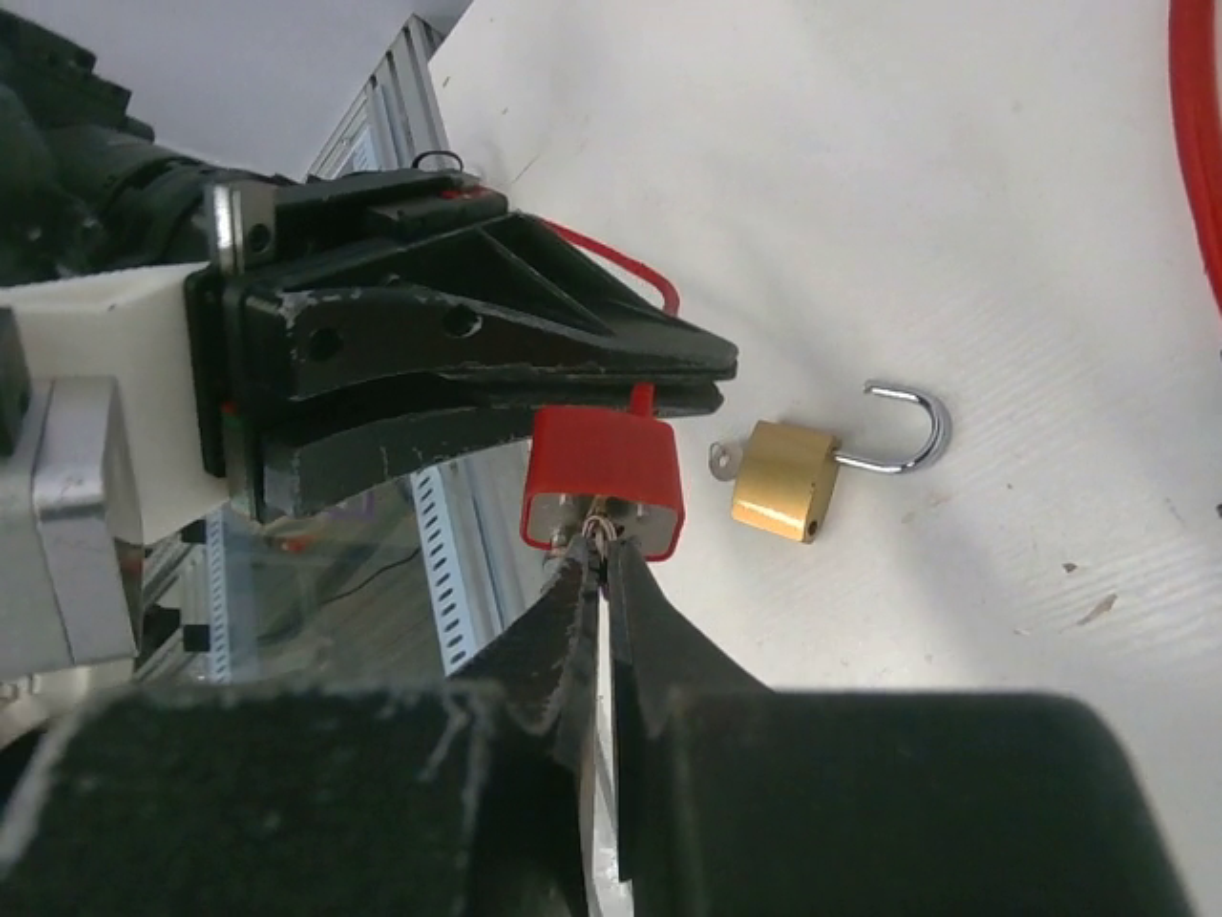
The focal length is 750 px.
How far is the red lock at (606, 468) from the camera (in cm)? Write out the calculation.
Real size ≈ 3.2 cm
Opposite edges: (529, 460), (679, 476)
Size in the image = sqrt((679 - 529)^2 + (476 - 460)^2) = 151 px
Depth = focal length * real size / size in the image = 750 * 3.2 / 151 = 15.9 cm
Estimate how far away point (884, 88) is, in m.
0.340
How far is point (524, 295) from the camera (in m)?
0.203
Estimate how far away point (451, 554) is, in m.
0.509
